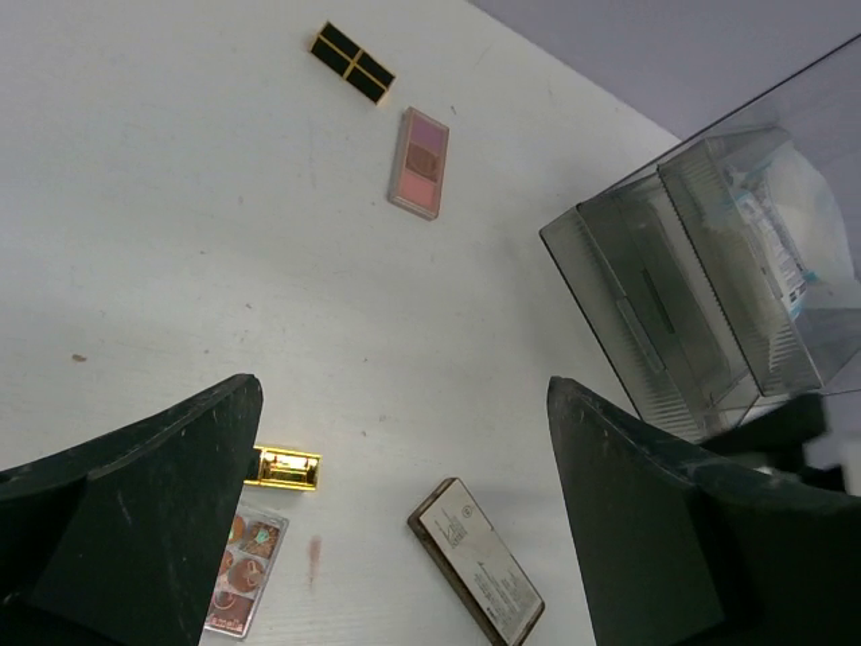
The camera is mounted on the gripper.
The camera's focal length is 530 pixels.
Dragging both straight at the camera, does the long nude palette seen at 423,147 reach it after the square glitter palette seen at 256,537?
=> yes
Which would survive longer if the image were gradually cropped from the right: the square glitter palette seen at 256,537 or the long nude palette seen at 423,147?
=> the square glitter palette
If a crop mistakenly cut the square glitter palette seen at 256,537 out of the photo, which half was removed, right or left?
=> left
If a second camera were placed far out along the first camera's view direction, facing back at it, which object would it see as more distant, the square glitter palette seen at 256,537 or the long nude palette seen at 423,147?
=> the square glitter palette
